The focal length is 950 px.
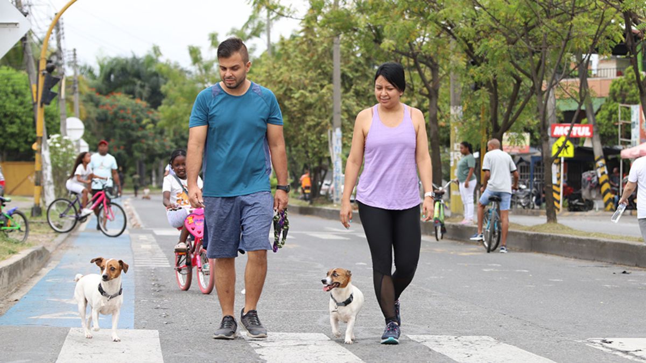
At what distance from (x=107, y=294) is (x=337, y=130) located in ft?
85.5

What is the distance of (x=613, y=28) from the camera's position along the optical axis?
16109 millimetres

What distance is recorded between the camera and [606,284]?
11.1m

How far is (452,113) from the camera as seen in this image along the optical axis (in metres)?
22.1

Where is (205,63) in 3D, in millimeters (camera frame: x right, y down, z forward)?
(-7928, -7946, 64312)

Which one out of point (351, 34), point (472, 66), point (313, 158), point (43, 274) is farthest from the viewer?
point (313, 158)

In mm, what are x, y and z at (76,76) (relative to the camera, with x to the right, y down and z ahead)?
(-12554, -5339, 48531)

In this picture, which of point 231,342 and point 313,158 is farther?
point 313,158

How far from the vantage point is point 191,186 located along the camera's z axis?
6.70 m

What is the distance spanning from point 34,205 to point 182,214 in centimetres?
1292

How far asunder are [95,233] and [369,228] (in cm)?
1441

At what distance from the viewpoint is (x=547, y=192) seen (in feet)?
58.2

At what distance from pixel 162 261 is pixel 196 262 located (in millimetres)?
3658

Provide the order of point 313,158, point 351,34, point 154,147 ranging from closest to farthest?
point 351,34, point 313,158, point 154,147

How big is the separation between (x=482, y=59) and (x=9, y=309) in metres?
13.2

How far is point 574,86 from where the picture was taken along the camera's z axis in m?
22.8

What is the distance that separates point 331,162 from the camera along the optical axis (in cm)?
3644

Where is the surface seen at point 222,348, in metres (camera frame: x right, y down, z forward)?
(-0.67, 1.11, 6.33)

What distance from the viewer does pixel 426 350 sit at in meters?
6.38

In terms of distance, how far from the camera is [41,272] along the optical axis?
1212 centimetres

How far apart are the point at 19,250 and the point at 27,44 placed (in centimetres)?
1354

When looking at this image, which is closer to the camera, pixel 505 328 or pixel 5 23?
pixel 505 328

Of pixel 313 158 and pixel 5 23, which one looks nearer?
pixel 5 23
